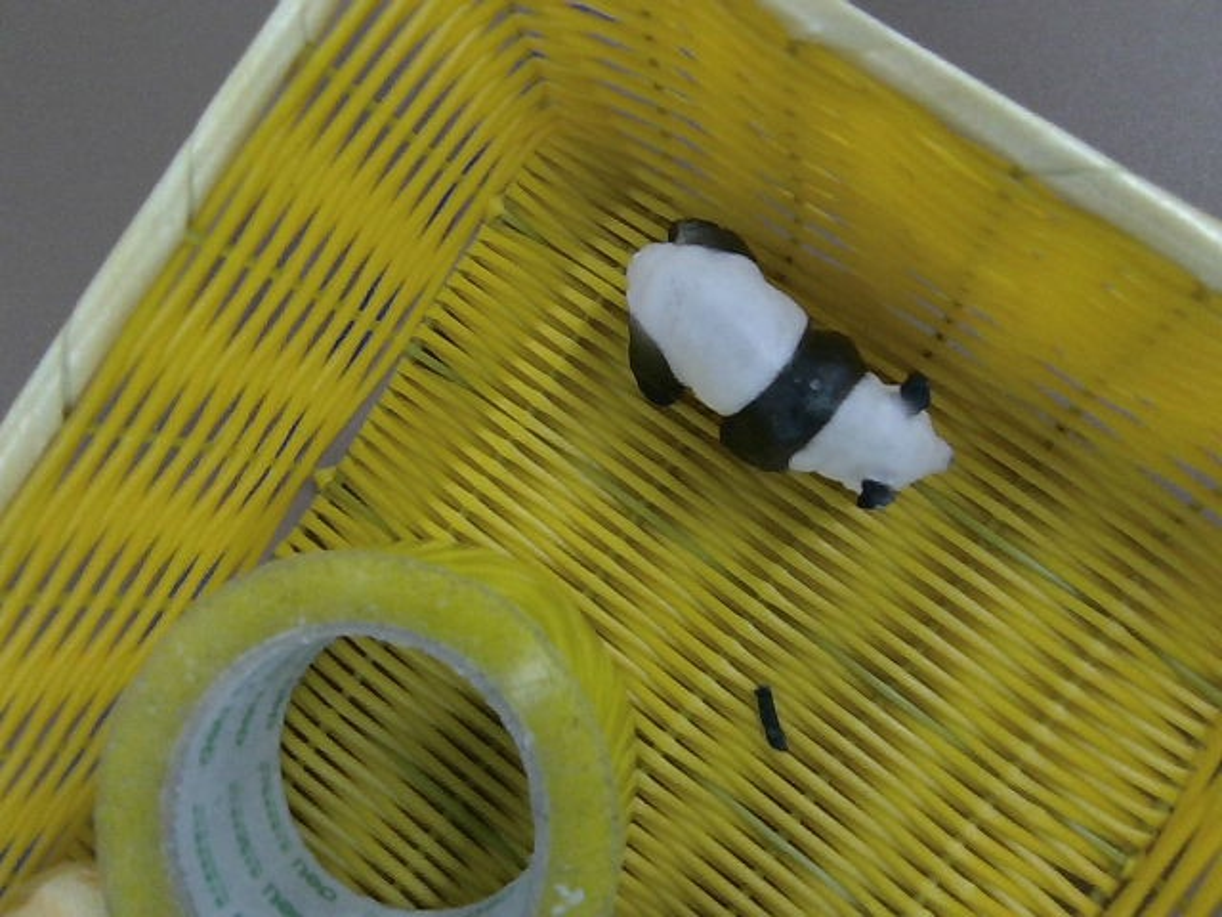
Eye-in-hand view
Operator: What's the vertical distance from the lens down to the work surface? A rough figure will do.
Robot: The camera is at 23 cm.
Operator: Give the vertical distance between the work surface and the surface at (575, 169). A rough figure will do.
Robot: It's 0 cm up.
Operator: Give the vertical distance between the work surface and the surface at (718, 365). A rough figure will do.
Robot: Its height is 4 cm.
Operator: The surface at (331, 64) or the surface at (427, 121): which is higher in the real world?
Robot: The surface at (331, 64) is higher.
